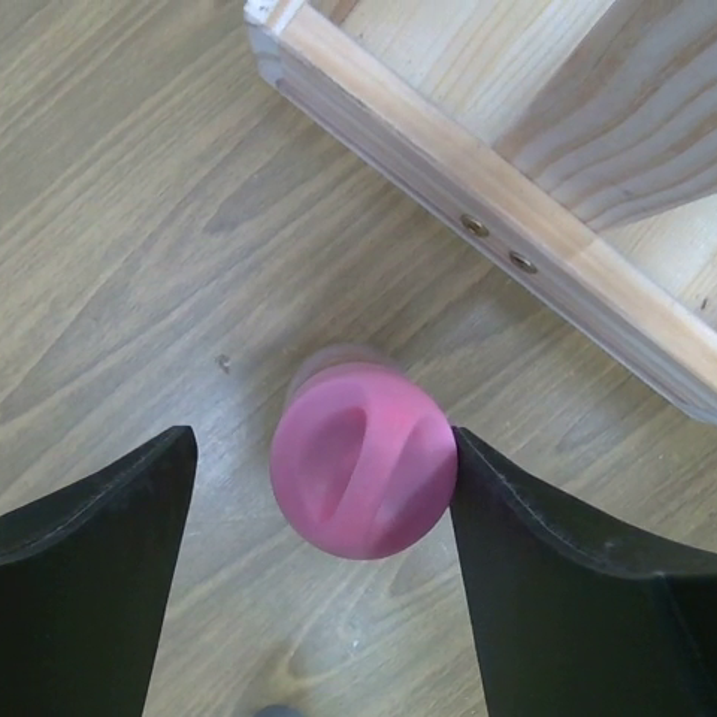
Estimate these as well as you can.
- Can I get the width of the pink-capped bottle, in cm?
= 4.3
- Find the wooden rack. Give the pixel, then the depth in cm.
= (519,254), 21.5cm
